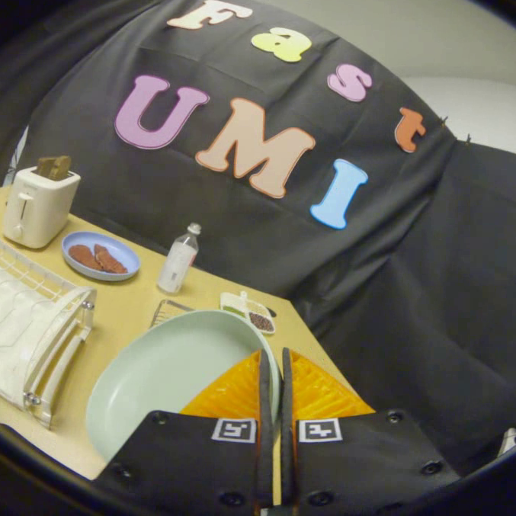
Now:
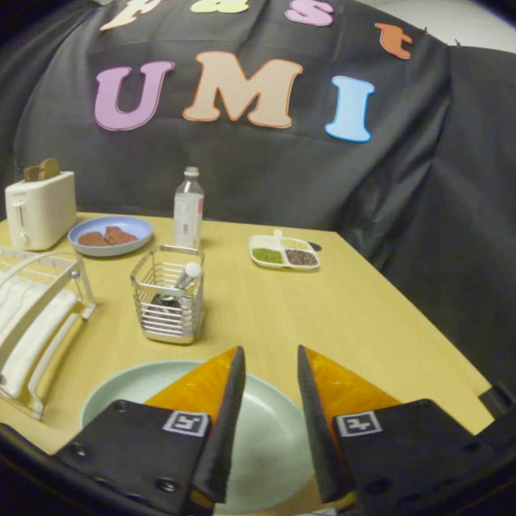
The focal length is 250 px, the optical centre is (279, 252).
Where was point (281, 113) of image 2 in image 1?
[279, 183]
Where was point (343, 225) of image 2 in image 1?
[297, 295]
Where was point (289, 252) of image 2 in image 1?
[251, 315]
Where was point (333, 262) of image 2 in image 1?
[283, 328]
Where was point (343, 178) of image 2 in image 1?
[309, 254]
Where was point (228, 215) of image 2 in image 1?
[199, 261]
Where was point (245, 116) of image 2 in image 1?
[247, 176]
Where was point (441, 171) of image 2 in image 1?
[395, 265]
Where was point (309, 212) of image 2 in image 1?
[273, 279]
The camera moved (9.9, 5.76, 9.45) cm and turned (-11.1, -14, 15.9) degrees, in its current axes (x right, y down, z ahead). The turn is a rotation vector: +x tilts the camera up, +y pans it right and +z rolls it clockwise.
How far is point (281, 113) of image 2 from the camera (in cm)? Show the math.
In image 1: (279, 183)
Lens distortion: too large to triangulate
Depth by eye ~ 70.5 cm
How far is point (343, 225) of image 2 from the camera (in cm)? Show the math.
In image 1: (297, 295)
Lens distortion: too large to triangulate
Depth by eye ~ 93.3 cm
